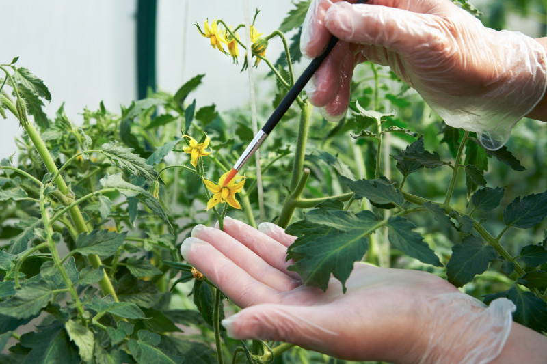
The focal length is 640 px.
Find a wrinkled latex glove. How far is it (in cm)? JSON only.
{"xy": [347, 315], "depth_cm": 37.9}
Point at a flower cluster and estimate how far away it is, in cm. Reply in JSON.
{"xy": [233, 39], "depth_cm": 47.1}
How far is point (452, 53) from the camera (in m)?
0.46
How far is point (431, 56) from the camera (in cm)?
45.8
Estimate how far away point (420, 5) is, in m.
0.50
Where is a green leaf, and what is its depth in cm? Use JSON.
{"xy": [330, 245], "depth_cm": 37.1}
